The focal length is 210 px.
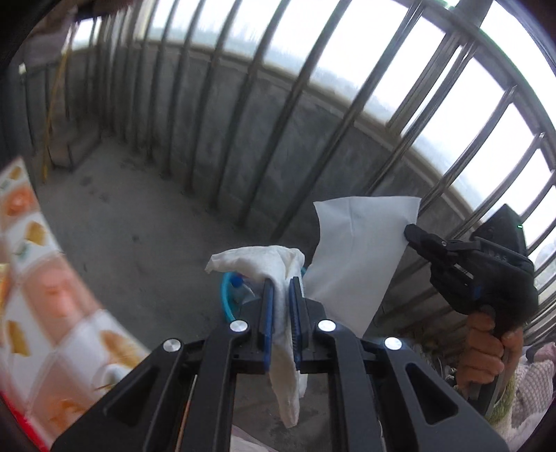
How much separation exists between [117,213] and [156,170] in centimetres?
30.2

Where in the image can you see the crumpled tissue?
[275, 259]

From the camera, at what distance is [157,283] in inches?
22.98

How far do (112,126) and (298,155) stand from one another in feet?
3.77

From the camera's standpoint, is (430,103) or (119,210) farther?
(119,210)

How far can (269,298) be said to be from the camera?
0.10 metres

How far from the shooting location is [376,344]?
2.63 inches

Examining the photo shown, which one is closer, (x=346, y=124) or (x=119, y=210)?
(x=346, y=124)

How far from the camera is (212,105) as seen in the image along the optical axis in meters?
0.62

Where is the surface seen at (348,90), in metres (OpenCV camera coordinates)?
(0.176, -0.357, 0.428)

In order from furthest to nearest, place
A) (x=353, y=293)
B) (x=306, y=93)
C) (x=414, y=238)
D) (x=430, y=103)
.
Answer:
(x=306, y=93), (x=430, y=103), (x=353, y=293), (x=414, y=238)

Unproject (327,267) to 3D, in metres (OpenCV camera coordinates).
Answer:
(0.054, 0.039, 0.229)

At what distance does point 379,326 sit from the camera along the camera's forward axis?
0.83 metres

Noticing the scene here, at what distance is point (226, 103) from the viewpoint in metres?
0.60

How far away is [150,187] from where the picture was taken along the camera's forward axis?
784mm

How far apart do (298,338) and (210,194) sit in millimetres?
803

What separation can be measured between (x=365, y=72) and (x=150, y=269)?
83.8 cm

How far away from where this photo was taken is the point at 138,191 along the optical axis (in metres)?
0.75
